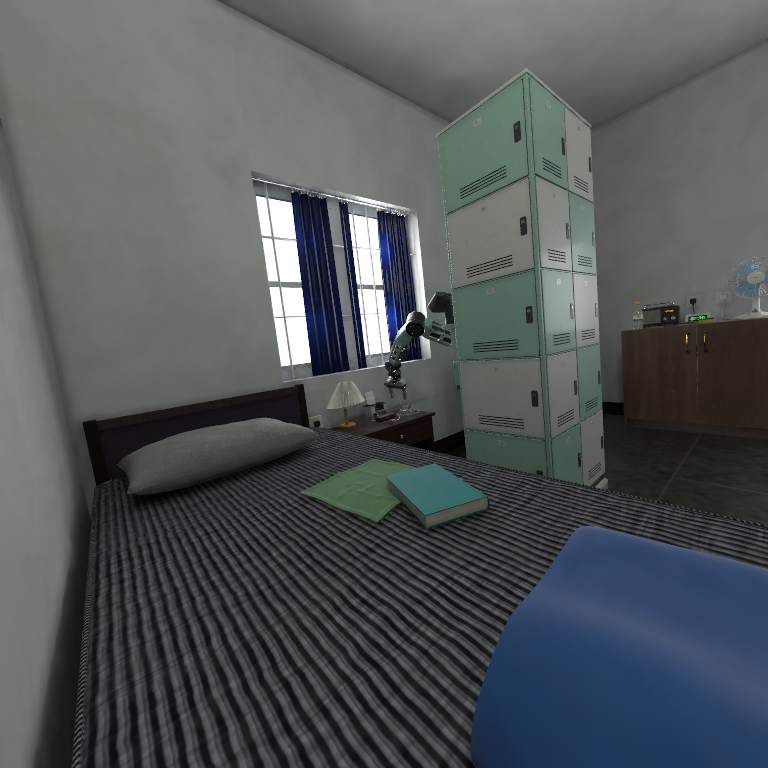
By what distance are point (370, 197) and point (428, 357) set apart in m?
1.171

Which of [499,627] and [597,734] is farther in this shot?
[499,627]

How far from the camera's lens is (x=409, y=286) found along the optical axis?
243.9cm

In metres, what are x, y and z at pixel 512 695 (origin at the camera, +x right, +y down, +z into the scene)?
(0.109, 0.264, 0.285)

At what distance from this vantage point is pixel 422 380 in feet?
8.261

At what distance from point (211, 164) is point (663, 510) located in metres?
2.087

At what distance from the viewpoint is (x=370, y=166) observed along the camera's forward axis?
2180 millimetres

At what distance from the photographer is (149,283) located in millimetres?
1433

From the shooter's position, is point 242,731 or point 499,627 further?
point 499,627

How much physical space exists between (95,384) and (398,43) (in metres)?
2.380

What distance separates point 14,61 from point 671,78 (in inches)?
150.14

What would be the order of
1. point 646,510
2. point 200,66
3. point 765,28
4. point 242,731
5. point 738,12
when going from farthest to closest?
point 765,28, point 738,12, point 200,66, point 646,510, point 242,731

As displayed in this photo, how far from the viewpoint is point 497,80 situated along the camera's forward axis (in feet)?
7.524

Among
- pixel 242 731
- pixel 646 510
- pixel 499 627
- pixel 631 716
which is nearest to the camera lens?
pixel 631 716

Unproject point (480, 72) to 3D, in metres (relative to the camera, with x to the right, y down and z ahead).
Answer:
(0.634, -2.046, 2.206)

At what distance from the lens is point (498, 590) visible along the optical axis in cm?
51.1

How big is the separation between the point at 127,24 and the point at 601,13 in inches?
94.61

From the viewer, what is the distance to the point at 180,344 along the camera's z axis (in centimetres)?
150.9

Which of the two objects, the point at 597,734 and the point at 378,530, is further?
the point at 378,530

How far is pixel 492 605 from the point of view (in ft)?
1.594

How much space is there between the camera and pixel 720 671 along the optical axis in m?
0.270

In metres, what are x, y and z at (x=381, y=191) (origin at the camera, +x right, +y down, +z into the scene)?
(-0.017, -1.285, 2.241)

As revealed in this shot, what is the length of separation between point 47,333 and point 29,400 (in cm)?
70.6
